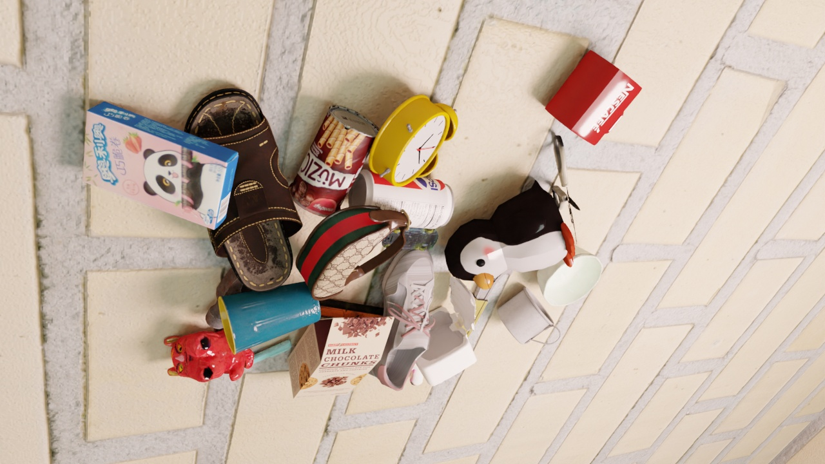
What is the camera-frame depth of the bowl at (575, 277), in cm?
104.4
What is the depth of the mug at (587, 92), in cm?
82.1
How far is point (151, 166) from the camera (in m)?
0.62
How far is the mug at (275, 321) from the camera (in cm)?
79.7
